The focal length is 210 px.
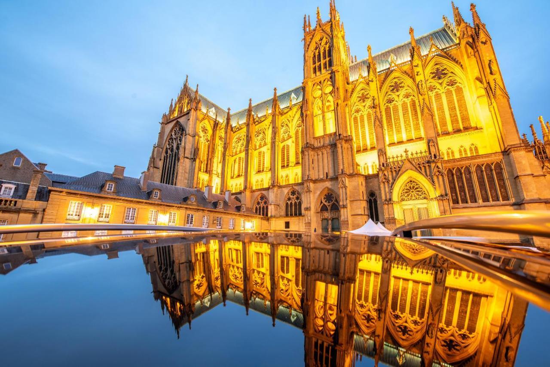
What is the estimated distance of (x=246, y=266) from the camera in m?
2.38

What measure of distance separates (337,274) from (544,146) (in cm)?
2601

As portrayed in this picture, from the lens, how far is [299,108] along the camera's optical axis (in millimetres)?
26641

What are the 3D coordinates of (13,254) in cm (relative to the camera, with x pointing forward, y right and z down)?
(180, -220, 59)

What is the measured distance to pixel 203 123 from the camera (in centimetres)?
3164

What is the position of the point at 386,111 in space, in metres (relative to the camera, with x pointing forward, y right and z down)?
(20.31, 10.55, -6.81)

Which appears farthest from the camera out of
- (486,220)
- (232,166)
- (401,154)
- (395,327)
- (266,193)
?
(232,166)

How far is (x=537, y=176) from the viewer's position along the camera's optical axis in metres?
13.8

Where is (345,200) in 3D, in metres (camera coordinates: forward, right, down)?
(18.08, 5.95, 1.46)

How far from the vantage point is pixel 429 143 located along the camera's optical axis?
16.6 m

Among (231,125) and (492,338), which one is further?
(231,125)

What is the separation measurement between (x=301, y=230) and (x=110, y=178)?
55.3 feet

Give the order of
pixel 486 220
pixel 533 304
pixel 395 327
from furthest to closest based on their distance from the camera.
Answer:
pixel 486 220, pixel 395 327, pixel 533 304

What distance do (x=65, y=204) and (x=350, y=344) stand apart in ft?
58.7

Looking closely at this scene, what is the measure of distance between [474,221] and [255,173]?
26.9m

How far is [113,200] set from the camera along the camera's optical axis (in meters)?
14.9

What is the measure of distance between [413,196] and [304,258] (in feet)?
56.0

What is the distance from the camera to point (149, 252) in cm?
250

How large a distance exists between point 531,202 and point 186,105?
3722 centimetres

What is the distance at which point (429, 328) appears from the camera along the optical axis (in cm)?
106

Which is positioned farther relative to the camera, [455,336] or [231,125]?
[231,125]

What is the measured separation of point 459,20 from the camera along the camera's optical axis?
19266 mm

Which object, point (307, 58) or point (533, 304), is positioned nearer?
point (533, 304)
